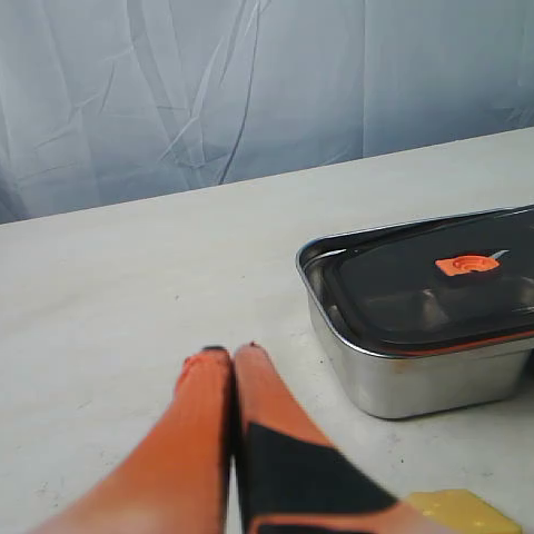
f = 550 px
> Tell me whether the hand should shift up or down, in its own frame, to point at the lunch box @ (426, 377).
Down
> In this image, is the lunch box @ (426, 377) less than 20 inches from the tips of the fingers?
Yes
